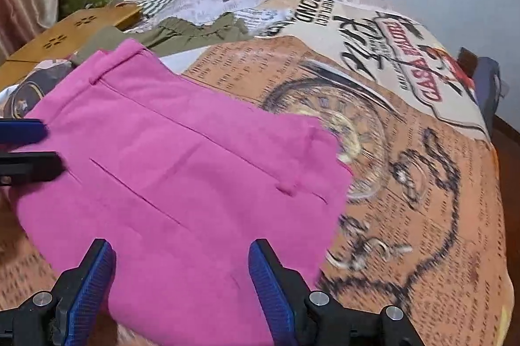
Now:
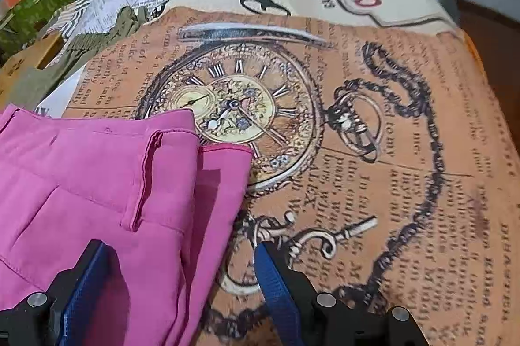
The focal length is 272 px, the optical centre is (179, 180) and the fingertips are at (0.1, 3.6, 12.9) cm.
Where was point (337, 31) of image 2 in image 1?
[409, 110]
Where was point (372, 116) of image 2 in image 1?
[419, 179]
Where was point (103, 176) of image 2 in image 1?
[258, 146]
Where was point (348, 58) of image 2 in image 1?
[412, 133]
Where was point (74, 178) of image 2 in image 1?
[227, 139]
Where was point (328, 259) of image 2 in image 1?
[385, 262]
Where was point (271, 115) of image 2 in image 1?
[357, 152]
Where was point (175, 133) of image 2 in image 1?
[327, 134]
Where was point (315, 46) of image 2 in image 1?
[393, 115]
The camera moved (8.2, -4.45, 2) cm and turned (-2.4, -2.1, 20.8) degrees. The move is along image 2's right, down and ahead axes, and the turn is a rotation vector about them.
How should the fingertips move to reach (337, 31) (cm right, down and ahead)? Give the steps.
Same point in image 1: (409, 110)
Lens distortion: too large to triangulate
Depth by eye: about 18.8 cm
Right of the camera: about 14.2 cm
Down from the camera: about -13.5 cm
From the fingertips = (right, down, depth) - fingertips = (14.2, -13.5, 18.8) - (0.1, 3.6, 12.9) = (14.1, -17.1, 5.9) cm
If I closed now, would that point be between the fingertips? no
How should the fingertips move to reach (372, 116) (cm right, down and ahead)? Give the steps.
Same point in image 1: (419, 179)
Lens distortion: too large to triangulate
Depth by eye: about 15.1 cm
Right of the camera: about 13.4 cm
Down from the camera: about -4.4 cm
From the fingertips = (right, down, depth) - fingertips = (13.4, -4.4, 15.1) - (0.1, 3.6, 12.9) = (13.3, -8.0, 2.2) cm
If I closed now, would that point be between the fingertips? no
